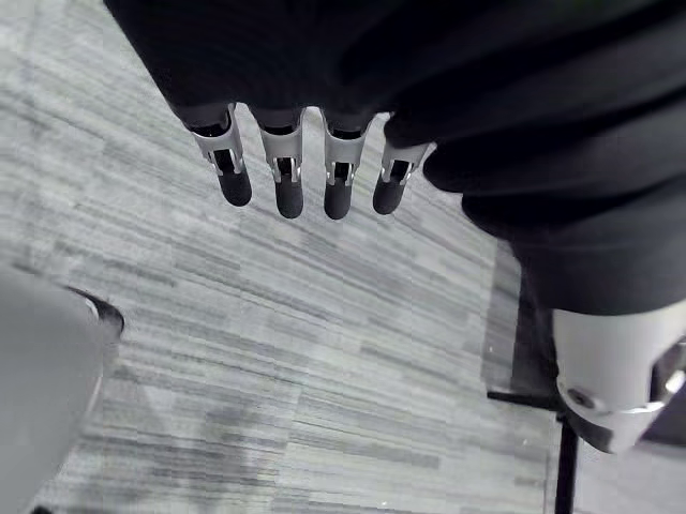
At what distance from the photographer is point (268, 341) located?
23.06 inches

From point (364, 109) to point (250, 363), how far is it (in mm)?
561

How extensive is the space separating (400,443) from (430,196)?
59.9cm

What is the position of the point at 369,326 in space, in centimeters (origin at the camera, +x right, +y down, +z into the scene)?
(3.9, 12.9, 69.9)

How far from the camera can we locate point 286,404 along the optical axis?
58.2 centimetres

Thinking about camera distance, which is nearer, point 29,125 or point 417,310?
point 29,125

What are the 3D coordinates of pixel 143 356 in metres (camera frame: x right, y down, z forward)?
(-0.313, 0.135, 0.490)

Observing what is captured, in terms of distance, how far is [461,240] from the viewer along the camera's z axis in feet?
2.938

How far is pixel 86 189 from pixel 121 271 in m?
0.135

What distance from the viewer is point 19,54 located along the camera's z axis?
0.476 m

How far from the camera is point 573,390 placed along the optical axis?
0.419ft

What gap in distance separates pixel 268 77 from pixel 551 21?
0.177ft

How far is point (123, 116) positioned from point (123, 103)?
23 millimetres

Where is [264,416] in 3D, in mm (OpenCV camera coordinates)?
(-150, 258, 560)

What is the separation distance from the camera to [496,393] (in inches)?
33.72

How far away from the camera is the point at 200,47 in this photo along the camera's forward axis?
0.064 m

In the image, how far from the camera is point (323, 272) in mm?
666

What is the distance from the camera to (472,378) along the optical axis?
32.45 inches

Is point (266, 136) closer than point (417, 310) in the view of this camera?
Yes

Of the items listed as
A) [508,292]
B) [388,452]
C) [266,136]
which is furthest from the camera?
[508,292]

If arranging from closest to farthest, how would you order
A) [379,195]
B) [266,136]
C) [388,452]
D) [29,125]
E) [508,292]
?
[266,136], [379,195], [29,125], [388,452], [508,292]

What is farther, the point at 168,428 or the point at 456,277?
the point at 456,277

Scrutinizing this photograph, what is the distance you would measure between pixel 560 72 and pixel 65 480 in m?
0.637
